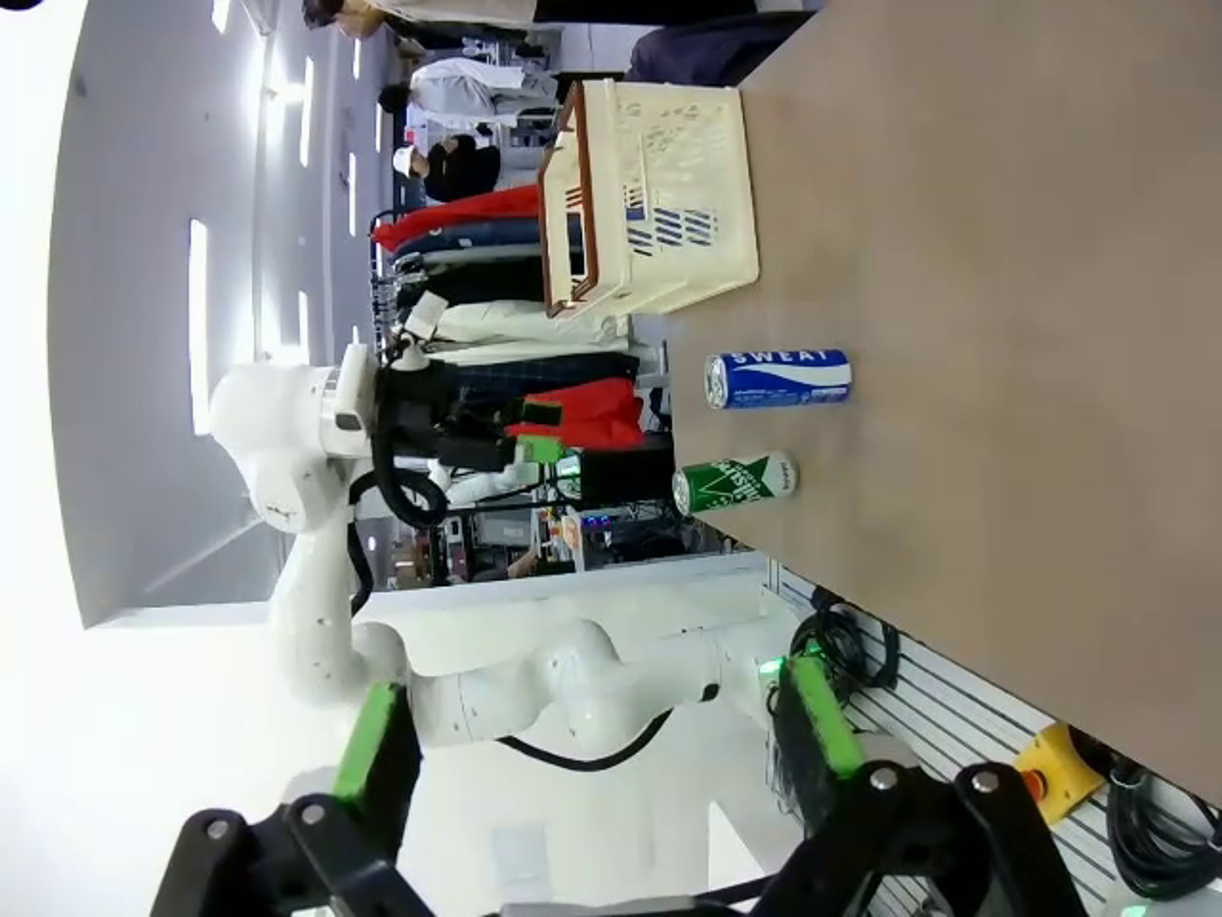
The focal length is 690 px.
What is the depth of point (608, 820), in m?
2.043
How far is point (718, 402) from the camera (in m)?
0.613
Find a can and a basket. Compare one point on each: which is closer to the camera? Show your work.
Can: at (749, 381), depth ≈ 60.1 cm
Basket: at (646, 161), depth ≈ 73.6 cm
Compare the depths: 60.1 < 73.6
Closer: can
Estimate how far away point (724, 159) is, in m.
0.756
